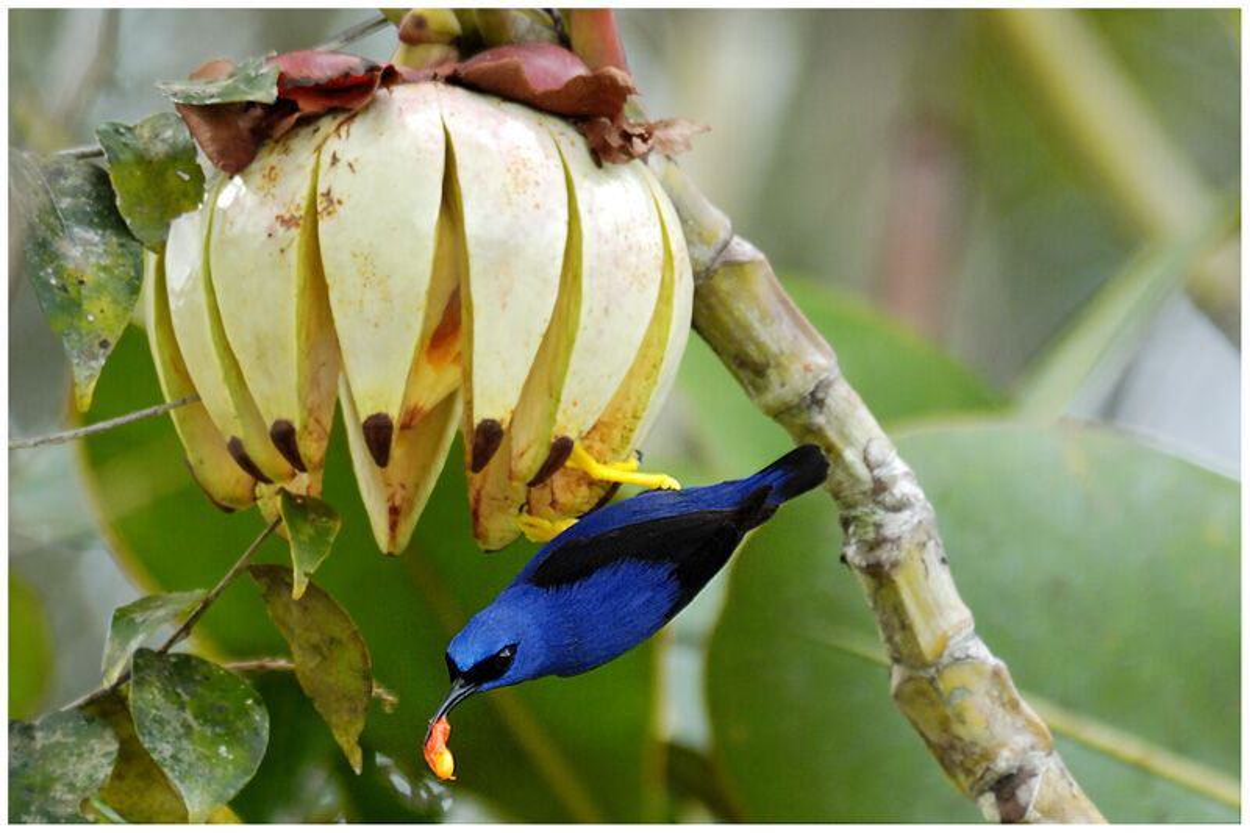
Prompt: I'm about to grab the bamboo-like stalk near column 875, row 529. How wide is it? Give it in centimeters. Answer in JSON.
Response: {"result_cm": 2.1}

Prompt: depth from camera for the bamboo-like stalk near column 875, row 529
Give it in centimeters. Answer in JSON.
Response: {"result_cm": 44.3}

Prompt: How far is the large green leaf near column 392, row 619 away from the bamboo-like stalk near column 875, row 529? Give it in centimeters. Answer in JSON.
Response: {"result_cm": 11.2}

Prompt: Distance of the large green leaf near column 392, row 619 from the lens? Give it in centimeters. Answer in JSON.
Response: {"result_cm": 47.0}

